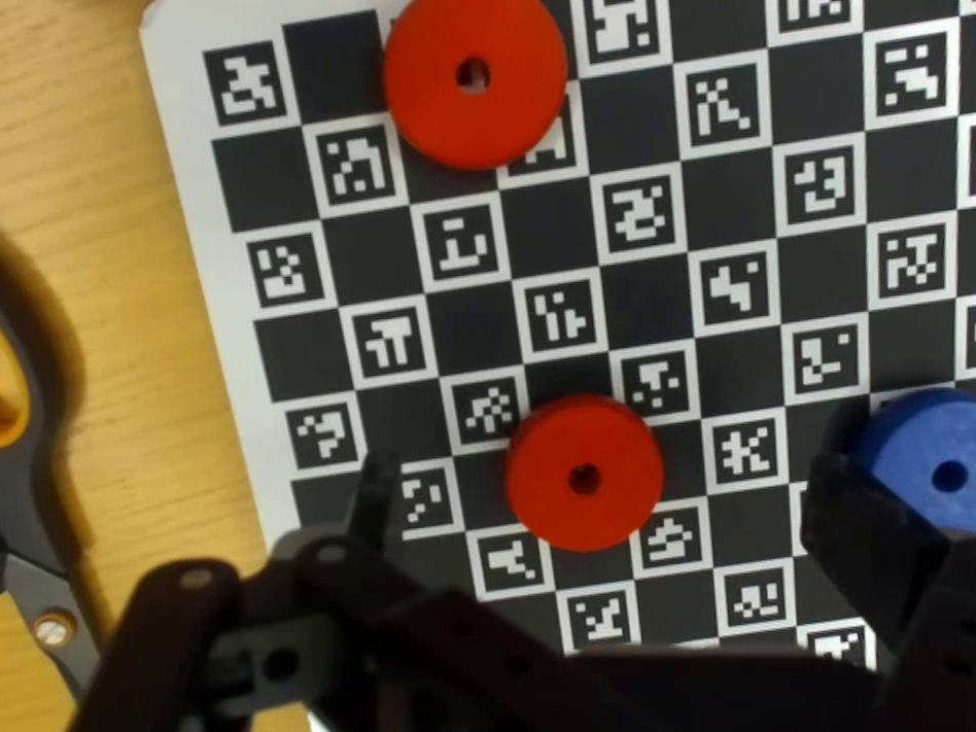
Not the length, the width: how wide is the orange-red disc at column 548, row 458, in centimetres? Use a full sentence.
The width across the orange-red disc at column 548, row 458 works out to 4 centimetres.

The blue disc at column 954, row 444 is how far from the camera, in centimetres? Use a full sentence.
In camera coordinates, the blue disc at column 954, row 444 has a depth of 17 centimetres.

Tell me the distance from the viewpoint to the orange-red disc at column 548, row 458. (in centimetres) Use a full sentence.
The orange-red disc at column 548, row 458 is at a depth of 17 centimetres.

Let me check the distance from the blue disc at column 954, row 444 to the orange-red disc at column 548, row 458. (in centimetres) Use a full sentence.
The orange-red disc at column 548, row 458 lies at a distance from the blue disc at column 954, row 444 of about 9 centimetres.

